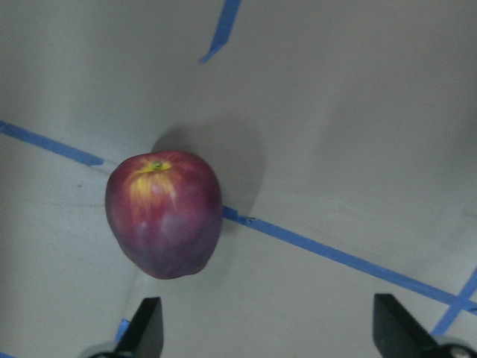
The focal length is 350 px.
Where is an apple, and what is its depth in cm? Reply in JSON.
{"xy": [162, 201], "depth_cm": 21.0}
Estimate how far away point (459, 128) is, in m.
0.236
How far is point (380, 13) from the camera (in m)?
0.219
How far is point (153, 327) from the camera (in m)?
0.132
